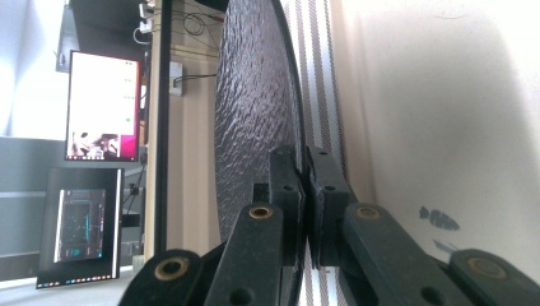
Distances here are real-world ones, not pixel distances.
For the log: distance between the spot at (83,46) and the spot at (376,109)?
~74.8 inches
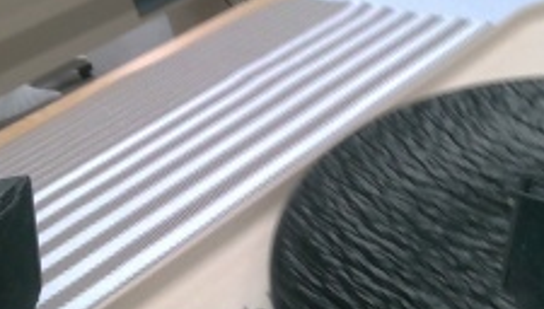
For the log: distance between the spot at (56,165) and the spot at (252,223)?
~6.9 inches
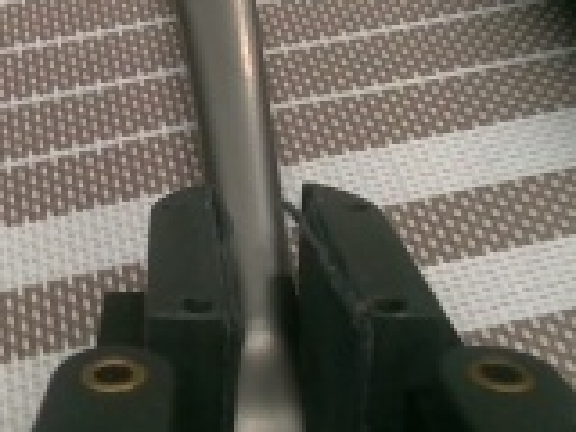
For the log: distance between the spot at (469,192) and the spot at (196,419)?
~2.7 inches
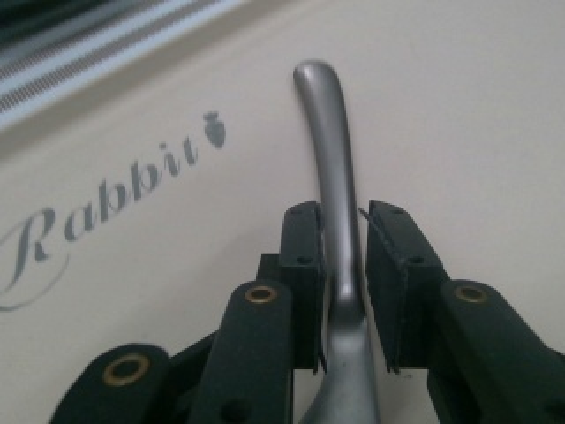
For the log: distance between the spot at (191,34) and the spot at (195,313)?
~5.0 inches
